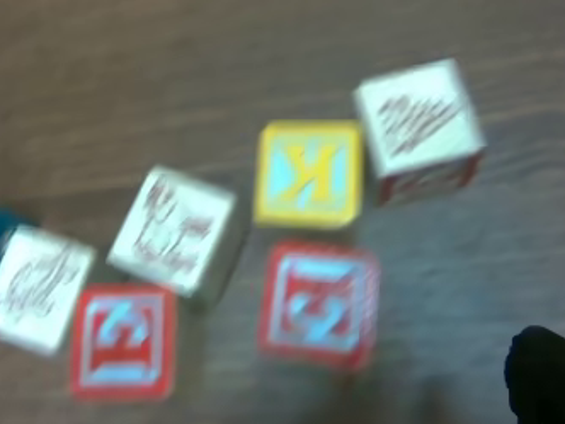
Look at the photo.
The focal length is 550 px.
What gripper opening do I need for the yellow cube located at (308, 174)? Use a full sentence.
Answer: Width-wise, the yellow cube located at (308, 174) comes in at 0.030 metres.
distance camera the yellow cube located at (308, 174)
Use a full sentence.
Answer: The yellow cube located at (308, 174) appears at a camera distance of 0.162 metres.
